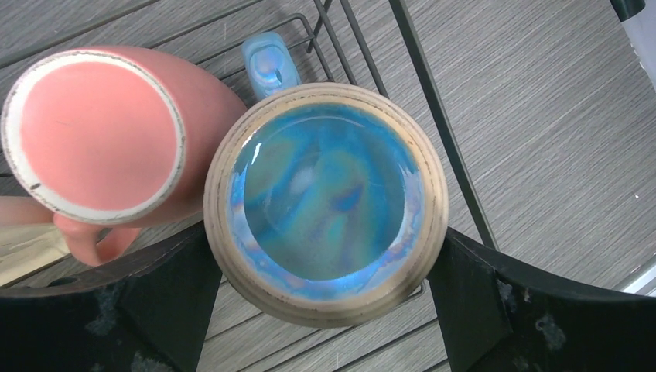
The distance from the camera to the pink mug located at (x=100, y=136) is 0.110 meters.
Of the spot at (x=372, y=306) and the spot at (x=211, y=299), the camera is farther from the spot at (x=211, y=299).
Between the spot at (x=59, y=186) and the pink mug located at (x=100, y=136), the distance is 0.022 meters.
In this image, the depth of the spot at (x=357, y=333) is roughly 0.263 meters.
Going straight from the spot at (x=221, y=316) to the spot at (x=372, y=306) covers 0.181 meters.
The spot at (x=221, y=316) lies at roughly 0.249 meters from the camera.
